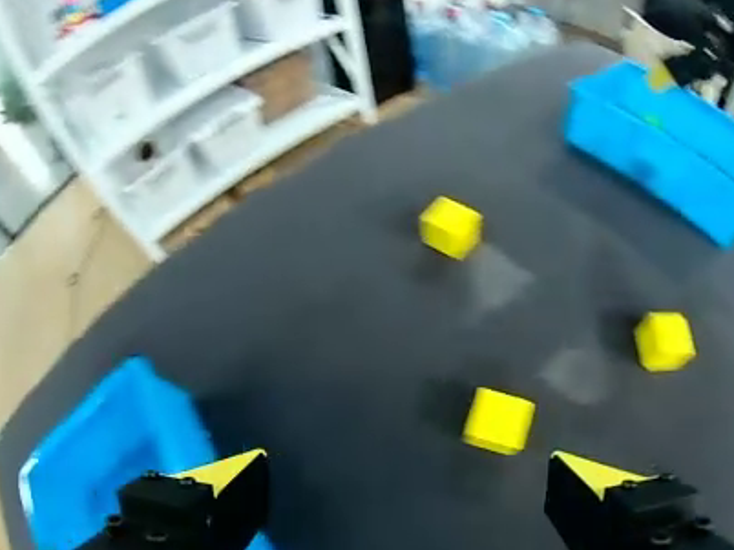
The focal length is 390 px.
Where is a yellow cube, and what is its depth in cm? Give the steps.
Pixel: (501, 417)
Endpoints: (490, 450), (507, 394)
Apparent size = √((507 - 490)² + (450 - 394)²) = 59 px
Real size ≈ 3.4 cm
Distance = focal length · real size / apparent size = 390 · 3.4 / 59 = 22.5 cm
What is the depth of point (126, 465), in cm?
23.5
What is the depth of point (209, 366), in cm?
27.9
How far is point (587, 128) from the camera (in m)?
0.340
